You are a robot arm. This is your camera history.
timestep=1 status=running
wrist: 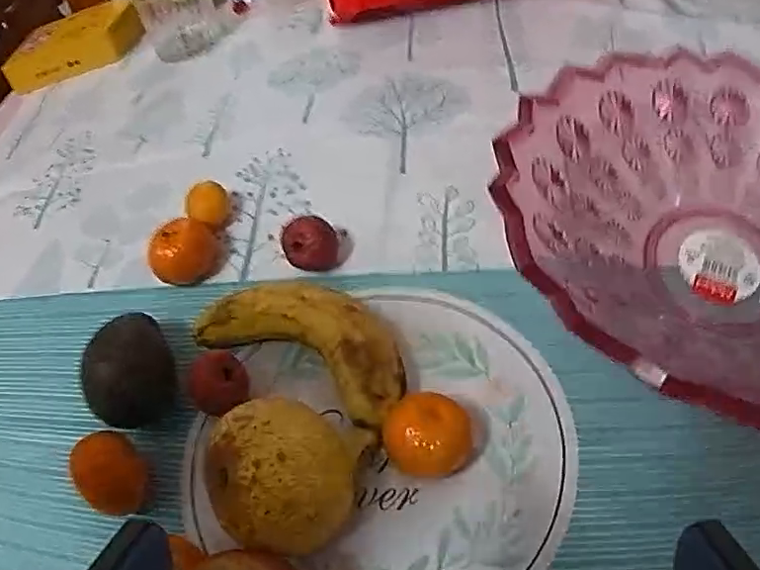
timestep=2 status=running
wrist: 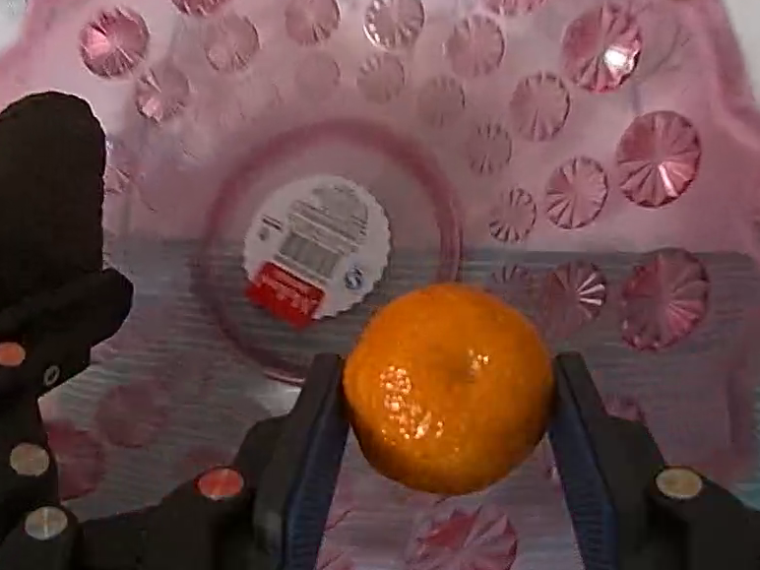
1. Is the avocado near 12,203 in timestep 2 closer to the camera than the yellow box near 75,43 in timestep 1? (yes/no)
yes
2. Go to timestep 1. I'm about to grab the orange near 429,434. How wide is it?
approx. 0.046 m
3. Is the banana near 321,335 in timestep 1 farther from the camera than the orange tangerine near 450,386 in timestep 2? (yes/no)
yes
